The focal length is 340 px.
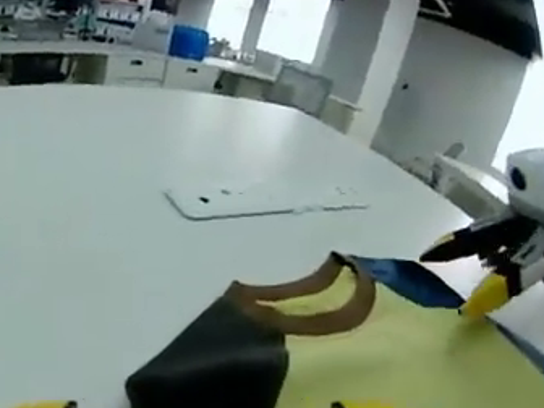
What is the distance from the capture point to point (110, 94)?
653mm

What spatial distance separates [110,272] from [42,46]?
2.35 m

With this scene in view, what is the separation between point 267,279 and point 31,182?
0.23 metres

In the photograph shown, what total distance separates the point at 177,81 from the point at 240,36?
4.66 meters

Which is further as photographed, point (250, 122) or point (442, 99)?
point (442, 99)

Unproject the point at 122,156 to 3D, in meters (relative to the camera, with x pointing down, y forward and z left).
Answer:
(-0.060, 0.370, 0.171)

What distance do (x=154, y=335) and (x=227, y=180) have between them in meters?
0.25

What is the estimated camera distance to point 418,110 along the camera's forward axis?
4761 mm

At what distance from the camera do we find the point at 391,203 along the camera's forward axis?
22.14 inches

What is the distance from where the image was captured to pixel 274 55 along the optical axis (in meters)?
3.52

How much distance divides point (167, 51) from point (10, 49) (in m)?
1.23

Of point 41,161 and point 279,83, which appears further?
point 279,83

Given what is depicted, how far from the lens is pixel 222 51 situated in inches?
200.56

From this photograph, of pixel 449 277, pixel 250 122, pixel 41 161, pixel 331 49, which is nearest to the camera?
pixel 41 161

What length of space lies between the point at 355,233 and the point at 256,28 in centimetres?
648.7

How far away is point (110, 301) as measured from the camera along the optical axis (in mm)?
179

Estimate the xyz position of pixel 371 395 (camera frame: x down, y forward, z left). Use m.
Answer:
(0.110, 0.176, -0.065)

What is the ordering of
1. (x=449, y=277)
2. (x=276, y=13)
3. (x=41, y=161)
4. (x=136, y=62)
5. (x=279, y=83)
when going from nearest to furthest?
(x=41, y=161) → (x=449, y=277) → (x=136, y=62) → (x=279, y=83) → (x=276, y=13)

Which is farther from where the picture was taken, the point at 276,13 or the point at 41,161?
the point at 276,13

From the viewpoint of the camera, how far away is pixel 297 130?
0.82 metres

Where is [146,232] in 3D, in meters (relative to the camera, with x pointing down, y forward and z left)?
(0.021, 0.253, 0.098)

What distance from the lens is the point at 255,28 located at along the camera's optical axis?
19.448 feet

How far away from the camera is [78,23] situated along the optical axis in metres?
4.32
